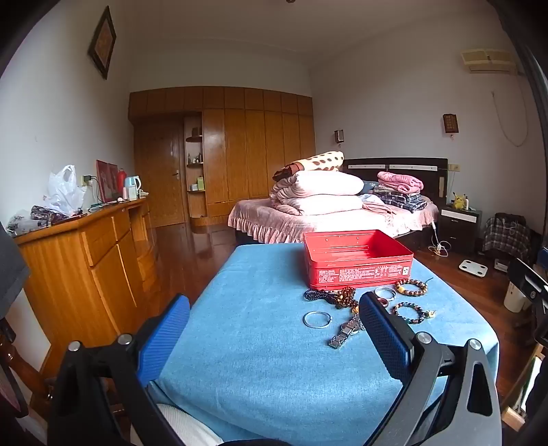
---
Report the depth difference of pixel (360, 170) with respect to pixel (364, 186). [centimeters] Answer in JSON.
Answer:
{"value_cm": 44}
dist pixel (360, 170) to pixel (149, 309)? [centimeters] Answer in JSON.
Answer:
{"value_cm": 335}
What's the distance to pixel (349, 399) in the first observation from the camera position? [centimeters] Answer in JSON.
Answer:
{"value_cm": 18}
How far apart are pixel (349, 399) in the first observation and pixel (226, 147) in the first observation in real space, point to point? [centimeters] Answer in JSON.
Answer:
{"value_cm": 374}
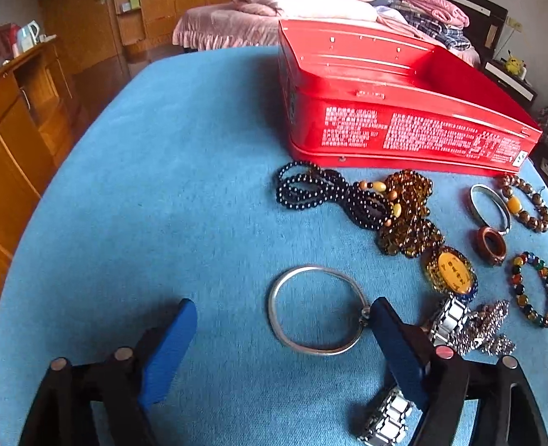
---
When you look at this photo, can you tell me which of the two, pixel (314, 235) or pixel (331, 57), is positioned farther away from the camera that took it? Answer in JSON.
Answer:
{"value": "pixel (331, 57)"}
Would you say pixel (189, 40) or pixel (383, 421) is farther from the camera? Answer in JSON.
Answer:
{"value": "pixel (189, 40)"}
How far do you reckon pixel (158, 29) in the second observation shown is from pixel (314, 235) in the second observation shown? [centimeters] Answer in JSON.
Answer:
{"value_cm": 339}
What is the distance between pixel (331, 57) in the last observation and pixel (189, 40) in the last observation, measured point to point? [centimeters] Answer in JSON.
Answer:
{"value_cm": 177}
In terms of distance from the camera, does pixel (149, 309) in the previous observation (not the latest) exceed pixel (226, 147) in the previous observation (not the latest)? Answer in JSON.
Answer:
{"value": false}
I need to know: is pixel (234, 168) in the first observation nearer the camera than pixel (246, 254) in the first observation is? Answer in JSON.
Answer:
{"value": false}
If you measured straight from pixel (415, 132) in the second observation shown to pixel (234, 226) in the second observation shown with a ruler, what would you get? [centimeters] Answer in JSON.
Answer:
{"value_cm": 13}
